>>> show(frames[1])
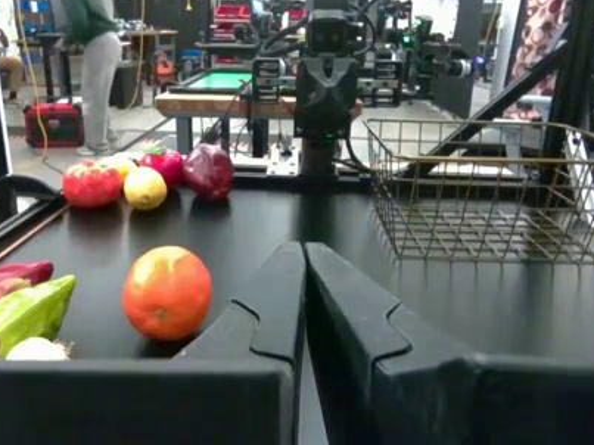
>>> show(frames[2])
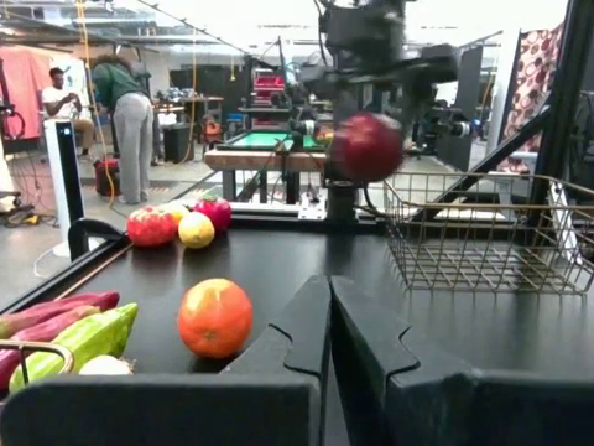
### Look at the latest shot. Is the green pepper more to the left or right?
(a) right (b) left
b

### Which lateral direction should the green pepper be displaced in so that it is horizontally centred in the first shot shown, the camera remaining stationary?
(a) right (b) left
a

